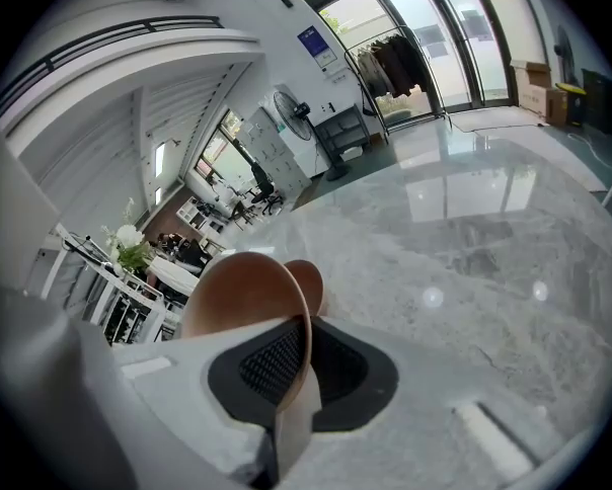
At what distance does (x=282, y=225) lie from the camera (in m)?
0.452

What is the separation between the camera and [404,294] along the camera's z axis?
15.8cm

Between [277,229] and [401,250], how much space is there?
0.346m

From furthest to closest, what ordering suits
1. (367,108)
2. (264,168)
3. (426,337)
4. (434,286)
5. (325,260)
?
(264,168) → (367,108) → (325,260) → (434,286) → (426,337)

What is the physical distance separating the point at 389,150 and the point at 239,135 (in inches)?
110.09

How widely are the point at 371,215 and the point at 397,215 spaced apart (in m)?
0.048

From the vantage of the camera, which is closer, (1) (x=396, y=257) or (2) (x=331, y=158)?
(1) (x=396, y=257)

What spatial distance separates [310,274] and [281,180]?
11.241 feet

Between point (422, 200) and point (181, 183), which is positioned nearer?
point (422, 200)

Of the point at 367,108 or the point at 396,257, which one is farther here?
the point at 367,108

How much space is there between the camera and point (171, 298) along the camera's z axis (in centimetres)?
102.6

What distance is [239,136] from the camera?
2.589 meters

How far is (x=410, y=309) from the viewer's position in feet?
0.472

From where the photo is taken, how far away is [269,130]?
233.8 centimetres

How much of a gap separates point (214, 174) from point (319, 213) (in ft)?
18.954

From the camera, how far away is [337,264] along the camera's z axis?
24.5 centimetres

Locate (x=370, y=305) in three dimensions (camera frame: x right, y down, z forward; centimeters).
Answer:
(8.0, 7.5, 17.6)

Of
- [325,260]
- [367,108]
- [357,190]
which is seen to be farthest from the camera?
[367,108]

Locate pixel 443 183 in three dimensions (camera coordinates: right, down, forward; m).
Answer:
(0.238, -0.106, 0.202)

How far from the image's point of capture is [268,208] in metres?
3.831

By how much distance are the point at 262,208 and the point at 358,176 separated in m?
2.960

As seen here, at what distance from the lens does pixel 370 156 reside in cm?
204.5

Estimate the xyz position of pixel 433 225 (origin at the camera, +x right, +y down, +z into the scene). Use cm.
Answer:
(18.1, -2.8, 18.0)
